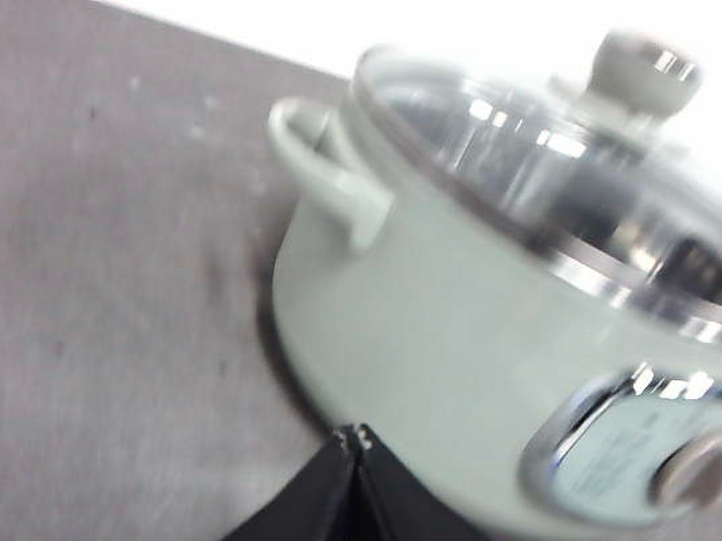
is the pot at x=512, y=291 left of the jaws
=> Nope.
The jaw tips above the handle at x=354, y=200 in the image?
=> Nope.
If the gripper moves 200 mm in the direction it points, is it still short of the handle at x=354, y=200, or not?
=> Nope.
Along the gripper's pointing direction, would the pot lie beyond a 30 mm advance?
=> Yep.
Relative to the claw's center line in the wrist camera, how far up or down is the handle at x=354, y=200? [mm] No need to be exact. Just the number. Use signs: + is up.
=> +35
